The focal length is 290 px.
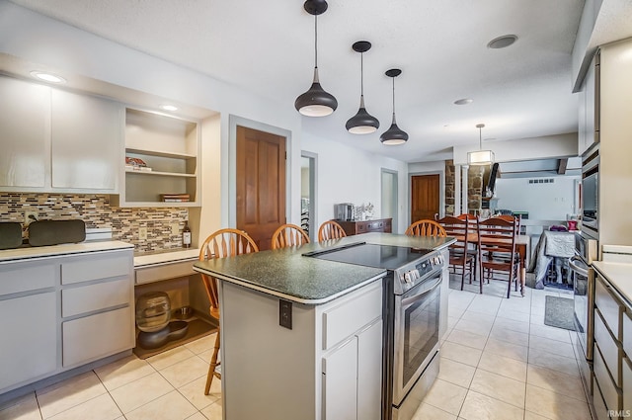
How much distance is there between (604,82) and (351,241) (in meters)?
1.96

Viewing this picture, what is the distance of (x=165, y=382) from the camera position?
208 centimetres

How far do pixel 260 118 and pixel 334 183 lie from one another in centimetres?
260

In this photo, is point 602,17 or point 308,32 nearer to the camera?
point 602,17

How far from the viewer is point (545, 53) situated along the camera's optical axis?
2.40 meters

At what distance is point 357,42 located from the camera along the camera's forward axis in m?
2.20

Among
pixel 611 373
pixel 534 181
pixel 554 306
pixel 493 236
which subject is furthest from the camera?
pixel 534 181

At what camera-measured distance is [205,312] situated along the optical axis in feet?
10.2

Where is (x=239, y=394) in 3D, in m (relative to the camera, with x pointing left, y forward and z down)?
(0.39, 1.47, 0.93)

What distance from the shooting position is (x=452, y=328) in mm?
2994

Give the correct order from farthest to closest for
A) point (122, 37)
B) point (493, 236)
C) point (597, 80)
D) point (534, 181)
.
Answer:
point (534, 181), point (493, 236), point (122, 37), point (597, 80)

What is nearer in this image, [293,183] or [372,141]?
[293,183]

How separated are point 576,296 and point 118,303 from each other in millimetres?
3598

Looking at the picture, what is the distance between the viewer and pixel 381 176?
7.23 meters

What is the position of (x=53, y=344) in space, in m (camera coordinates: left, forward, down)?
(1.82, 2.03, 0.93)

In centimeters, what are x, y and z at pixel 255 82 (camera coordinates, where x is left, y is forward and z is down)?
(61, 294, -128)

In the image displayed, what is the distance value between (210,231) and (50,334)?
1.39 meters

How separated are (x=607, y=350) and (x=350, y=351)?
1.30 meters

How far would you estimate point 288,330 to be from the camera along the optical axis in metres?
1.22

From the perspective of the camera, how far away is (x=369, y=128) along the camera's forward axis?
2.32 metres

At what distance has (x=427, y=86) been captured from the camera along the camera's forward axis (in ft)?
9.93

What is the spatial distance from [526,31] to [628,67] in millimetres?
659
